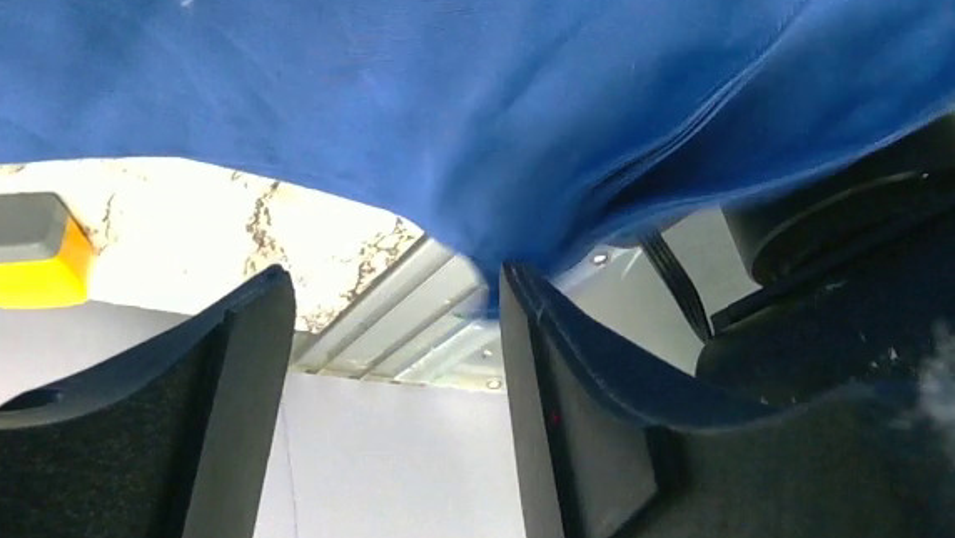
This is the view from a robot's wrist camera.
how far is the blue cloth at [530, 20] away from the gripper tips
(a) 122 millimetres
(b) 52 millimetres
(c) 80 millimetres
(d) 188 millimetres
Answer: c
